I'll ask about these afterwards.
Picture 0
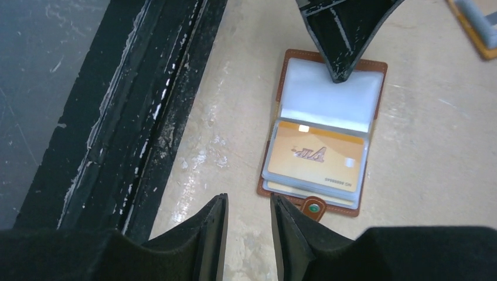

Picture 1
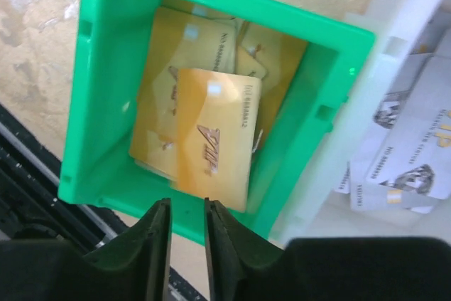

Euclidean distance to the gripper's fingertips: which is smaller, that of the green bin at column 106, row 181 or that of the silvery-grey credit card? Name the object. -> the green bin
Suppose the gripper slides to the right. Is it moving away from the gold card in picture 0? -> no
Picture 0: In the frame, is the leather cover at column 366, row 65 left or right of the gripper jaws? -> right
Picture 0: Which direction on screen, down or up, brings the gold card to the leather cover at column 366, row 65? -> up
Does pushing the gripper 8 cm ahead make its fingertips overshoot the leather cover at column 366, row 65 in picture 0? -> no
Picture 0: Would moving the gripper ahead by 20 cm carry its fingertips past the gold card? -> yes
